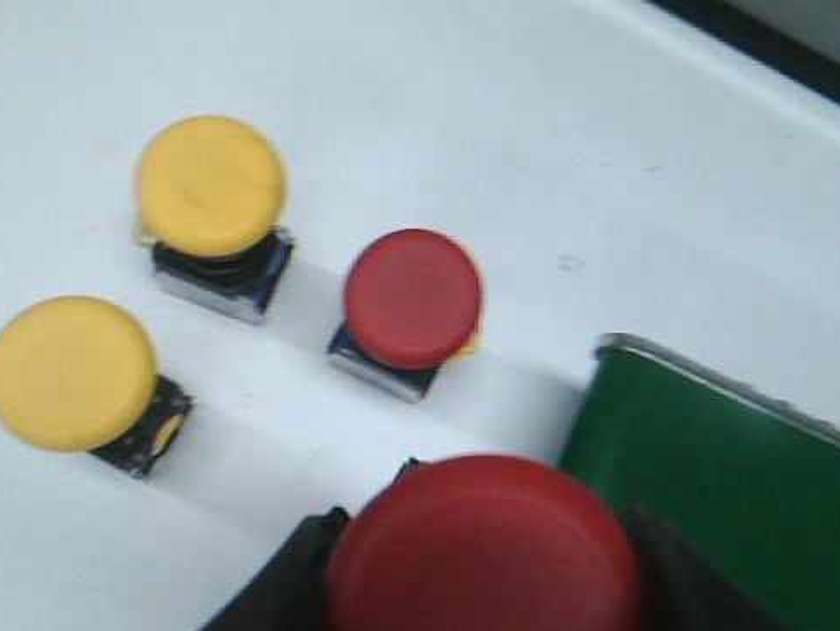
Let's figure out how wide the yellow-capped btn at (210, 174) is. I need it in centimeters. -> 3.4 cm
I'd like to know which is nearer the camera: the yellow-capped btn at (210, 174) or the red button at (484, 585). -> the red button
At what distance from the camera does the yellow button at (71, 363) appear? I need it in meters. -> 0.203 m
